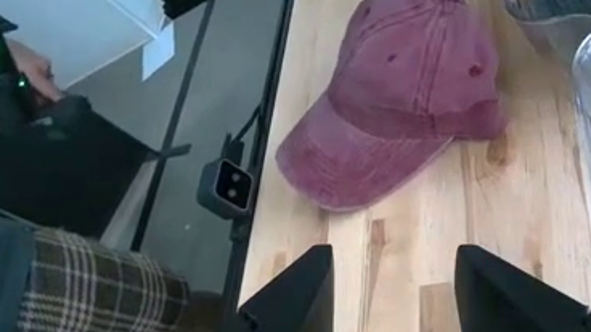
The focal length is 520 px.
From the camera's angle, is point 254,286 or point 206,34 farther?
point 206,34

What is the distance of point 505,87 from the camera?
0.42 meters

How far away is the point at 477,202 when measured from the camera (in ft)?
1.25

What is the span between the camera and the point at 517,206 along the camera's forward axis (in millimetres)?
358

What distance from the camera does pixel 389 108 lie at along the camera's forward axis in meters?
0.41

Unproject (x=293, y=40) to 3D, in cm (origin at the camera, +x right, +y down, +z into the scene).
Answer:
(-0.1, -15.9, 66.8)

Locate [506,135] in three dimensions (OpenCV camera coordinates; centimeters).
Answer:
(16.7, -2.4, 39.4)

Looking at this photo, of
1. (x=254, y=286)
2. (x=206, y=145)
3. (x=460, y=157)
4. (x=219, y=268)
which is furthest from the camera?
(x=206, y=145)

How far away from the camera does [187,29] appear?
11.614 ft

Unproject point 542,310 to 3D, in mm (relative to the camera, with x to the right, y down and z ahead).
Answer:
(35, 21, 70)

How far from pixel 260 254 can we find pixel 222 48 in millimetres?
2661

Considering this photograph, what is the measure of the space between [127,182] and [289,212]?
2.44 metres

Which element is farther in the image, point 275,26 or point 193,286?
point 193,286

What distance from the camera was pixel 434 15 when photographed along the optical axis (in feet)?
1.29

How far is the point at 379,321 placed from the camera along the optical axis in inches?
15.33

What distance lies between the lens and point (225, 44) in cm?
305.0

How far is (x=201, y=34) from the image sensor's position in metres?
3.34

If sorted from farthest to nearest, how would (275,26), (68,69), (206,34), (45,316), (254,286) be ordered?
(68,69), (206,34), (45,316), (275,26), (254,286)

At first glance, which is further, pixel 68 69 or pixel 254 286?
pixel 68 69

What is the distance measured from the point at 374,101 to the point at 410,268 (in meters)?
0.14

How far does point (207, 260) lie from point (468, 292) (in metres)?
2.09

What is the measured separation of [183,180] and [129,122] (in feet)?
3.13

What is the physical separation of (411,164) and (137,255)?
2.958ft
